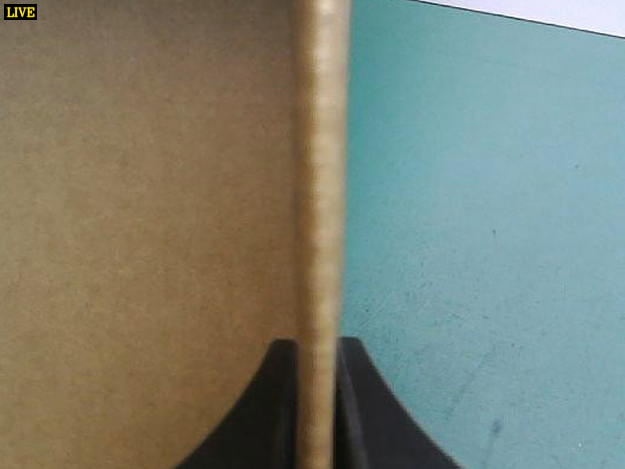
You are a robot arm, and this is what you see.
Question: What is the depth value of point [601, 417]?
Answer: That's 39.7 cm.

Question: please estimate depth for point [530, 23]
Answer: Estimated at 54.3 cm.

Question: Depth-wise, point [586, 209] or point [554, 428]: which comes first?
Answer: It looks like point [554, 428] is nearer.

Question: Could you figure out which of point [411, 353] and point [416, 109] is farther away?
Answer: Point [416, 109] is the farther one.

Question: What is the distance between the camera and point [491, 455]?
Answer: 39.6 cm.

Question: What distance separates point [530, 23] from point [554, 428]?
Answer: 35.7 cm or so.

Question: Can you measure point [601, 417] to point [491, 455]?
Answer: My estimate is 7.7 cm.

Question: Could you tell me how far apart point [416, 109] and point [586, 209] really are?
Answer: It comes to 16.2 cm.

